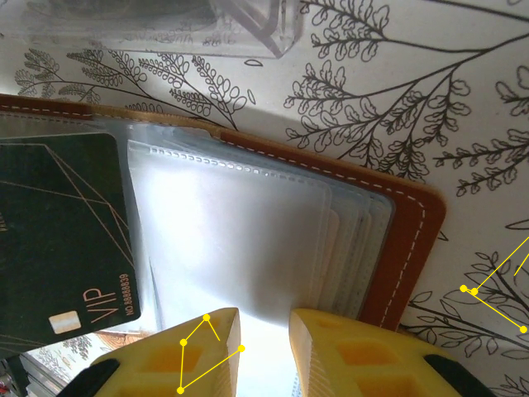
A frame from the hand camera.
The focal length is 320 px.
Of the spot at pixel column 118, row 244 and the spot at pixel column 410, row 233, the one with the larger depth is the spot at pixel column 118, row 244.
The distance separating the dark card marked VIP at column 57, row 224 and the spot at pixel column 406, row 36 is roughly 3.9 inches.
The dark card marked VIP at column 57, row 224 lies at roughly 3.6 inches from the camera.
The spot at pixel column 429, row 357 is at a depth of 2.4 inches.
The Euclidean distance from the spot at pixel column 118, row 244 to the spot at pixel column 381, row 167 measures 3.2 inches.
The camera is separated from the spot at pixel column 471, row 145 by 2.5 inches.
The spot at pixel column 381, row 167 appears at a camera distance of 2.9 inches.
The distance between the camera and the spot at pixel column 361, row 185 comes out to 2.9 inches.
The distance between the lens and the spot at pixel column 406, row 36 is 2.4 inches.
